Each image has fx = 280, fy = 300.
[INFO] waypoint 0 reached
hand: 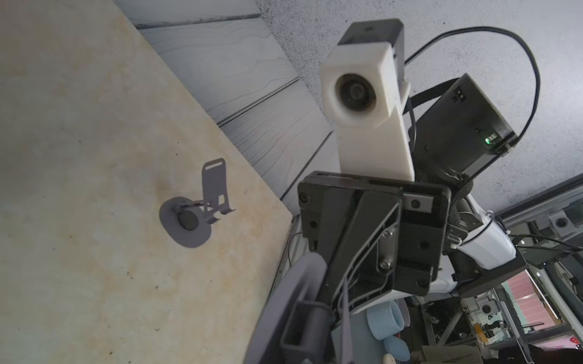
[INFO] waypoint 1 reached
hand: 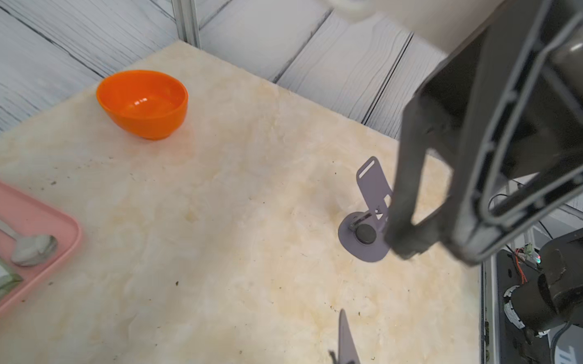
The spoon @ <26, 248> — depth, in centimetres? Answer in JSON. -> {"value_cm": 32.5}
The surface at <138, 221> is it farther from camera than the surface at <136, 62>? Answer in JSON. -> {"value": false}
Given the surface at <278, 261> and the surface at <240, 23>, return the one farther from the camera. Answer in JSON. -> {"value": "surface at <240, 23>"}
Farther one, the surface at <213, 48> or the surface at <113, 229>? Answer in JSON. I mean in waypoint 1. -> {"value": "surface at <213, 48>"}
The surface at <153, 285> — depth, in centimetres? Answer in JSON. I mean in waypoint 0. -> {"value_cm": 38.7}
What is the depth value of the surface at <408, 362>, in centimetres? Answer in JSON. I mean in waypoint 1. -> {"value_cm": 29.2}
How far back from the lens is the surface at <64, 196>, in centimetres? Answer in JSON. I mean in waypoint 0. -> {"value_cm": 36.8}
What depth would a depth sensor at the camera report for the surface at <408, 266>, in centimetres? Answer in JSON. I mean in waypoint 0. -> {"value_cm": 16.3}
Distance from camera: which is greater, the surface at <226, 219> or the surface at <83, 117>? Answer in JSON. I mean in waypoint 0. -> {"value": "surface at <226, 219>"}
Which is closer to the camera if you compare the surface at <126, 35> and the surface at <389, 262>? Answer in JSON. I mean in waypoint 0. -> {"value": "surface at <389, 262>"}
